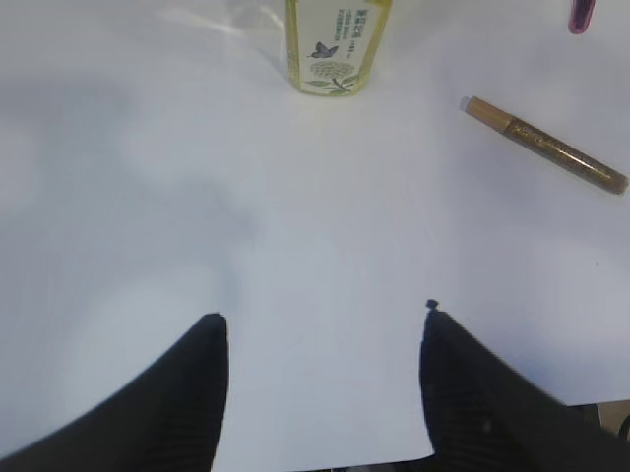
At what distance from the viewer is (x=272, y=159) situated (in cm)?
36.0

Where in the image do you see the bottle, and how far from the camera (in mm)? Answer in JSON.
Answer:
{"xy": [335, 40], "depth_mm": 282}

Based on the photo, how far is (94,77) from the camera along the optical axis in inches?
14.31

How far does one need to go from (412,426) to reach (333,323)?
8.9 cm

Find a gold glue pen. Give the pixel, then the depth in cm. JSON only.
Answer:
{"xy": [546, 147], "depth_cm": 35.7}

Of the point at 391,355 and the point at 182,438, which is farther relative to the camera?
the point at 391,355

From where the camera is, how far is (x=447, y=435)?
0.100 m

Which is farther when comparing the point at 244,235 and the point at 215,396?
the point at 244,235

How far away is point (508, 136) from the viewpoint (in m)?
0.364

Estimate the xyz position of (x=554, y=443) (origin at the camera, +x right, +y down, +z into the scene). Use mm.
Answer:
(33, 31, 67)

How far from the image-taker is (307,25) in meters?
0.269

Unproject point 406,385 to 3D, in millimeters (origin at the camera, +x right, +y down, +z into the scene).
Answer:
(64, 117, 342)

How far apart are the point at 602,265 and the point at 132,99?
1.208 feet

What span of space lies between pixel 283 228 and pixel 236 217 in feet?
0.114

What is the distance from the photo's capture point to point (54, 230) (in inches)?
13.69

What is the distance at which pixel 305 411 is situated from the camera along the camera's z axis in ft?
1.107

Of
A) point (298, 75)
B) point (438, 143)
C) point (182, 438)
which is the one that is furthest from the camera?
point (438, 143)

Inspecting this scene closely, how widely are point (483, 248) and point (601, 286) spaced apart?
3.54 inches

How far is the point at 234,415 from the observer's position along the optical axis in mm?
335
